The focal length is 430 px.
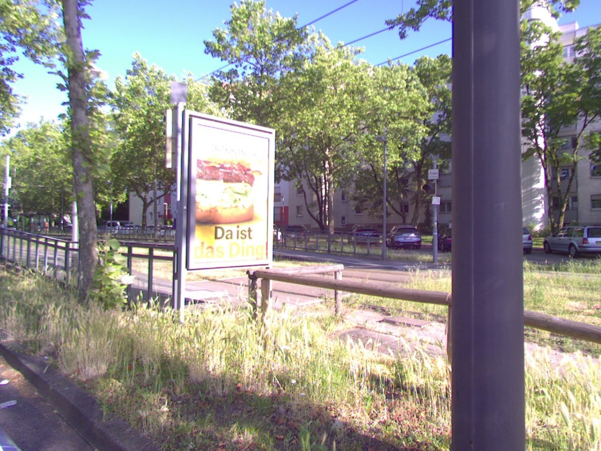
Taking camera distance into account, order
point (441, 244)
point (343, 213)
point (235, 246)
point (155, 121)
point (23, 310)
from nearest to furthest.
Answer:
point (235, 246) < point (23, 310) < point (441, 244) < point (155, 121) < point (343, 213)

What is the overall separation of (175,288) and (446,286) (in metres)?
5.59

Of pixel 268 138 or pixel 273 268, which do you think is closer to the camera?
pixel 273 268

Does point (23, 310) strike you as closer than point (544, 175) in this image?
Yes

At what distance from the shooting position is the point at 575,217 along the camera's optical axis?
37.2 m

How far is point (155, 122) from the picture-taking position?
28749 millimetres

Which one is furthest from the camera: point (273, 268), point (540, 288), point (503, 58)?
point (540, 288)

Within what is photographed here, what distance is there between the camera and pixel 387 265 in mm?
14621

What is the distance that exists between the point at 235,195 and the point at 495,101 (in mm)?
4408

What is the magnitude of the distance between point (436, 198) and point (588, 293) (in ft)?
118

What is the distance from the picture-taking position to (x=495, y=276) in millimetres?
10850

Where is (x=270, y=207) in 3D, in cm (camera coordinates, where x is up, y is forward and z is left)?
(26, 624, 42)

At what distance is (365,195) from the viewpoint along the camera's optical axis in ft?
148

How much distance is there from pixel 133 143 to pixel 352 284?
89.2ft

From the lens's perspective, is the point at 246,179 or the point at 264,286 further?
the point at 264,286

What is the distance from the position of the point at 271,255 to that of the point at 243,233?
0.59 m

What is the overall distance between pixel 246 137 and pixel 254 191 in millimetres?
737

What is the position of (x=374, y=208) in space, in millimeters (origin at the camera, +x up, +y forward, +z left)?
(1928, 51096, -8889)

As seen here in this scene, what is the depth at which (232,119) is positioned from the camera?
234 inches

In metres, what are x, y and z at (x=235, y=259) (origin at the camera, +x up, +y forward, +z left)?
(-0.44, 5.88, 0.87)

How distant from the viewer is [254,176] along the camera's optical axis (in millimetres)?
6094

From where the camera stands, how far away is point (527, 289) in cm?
883

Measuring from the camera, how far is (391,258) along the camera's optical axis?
16618mm
